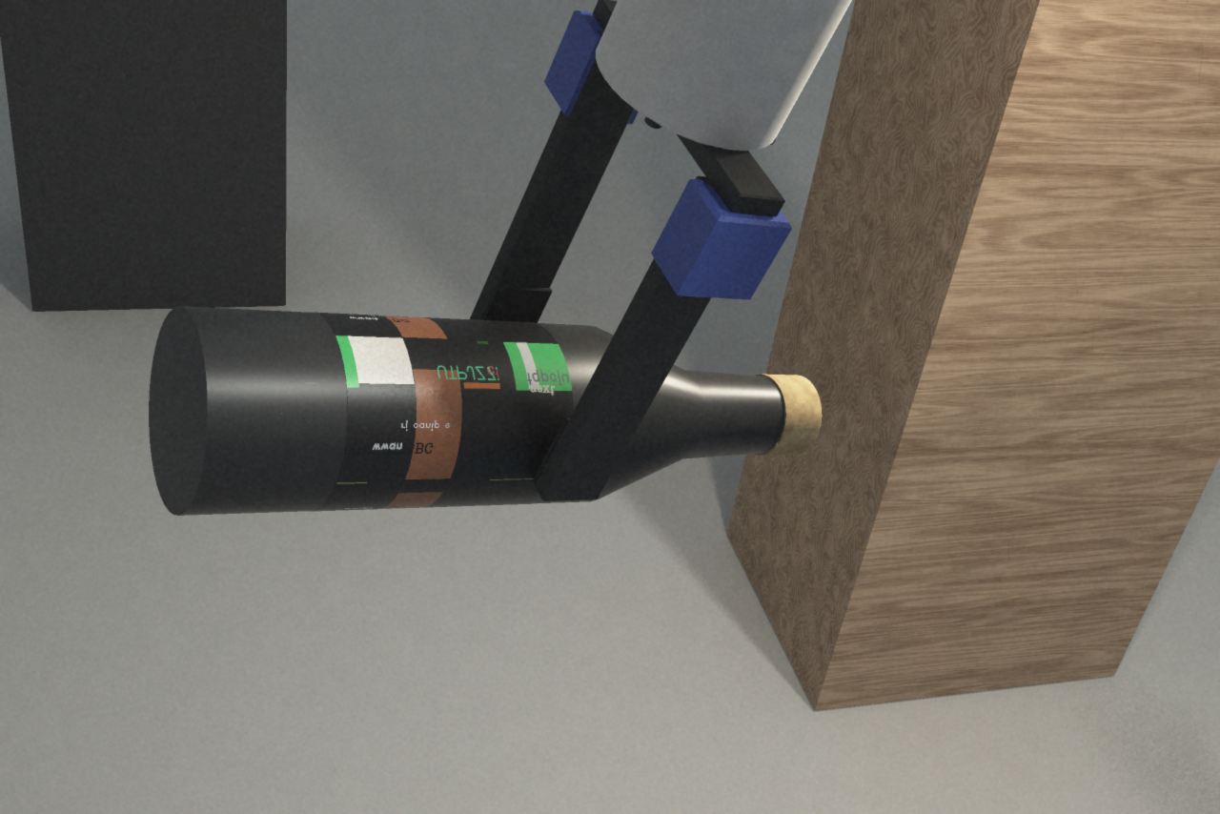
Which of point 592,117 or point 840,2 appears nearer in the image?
point 840,2

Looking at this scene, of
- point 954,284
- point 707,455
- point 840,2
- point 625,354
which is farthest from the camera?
point 954,284

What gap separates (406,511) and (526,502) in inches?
53.54

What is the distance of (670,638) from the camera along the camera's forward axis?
1.666 m

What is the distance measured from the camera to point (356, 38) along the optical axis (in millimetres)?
3069

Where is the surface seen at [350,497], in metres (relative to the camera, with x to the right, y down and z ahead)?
(-0.077, 0.027, 0.412)

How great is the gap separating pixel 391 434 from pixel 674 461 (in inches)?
4.61

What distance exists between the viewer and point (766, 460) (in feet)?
5.569

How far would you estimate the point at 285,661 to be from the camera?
1.553 m

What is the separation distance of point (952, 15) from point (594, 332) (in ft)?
2.981

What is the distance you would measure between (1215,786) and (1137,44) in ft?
2.892

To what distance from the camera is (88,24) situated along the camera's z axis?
71.68 inches

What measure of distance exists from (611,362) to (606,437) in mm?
31

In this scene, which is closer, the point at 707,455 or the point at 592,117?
the point at 592,117

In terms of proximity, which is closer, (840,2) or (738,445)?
(840,2)

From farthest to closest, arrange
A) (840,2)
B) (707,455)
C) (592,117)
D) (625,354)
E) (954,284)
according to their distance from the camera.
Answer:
(954,284), (707,455), (592,117), (625,354), (840,2)

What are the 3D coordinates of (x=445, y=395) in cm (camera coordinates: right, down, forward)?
(-4.9, -0.4, 41.4)

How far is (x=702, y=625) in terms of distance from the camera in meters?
1.692

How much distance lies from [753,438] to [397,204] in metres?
2.046

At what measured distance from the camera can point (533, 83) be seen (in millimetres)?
2997

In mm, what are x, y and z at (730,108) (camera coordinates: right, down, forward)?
(31, -77, 362)

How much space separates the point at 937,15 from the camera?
4.184ft

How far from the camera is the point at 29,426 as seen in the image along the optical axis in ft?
5.993
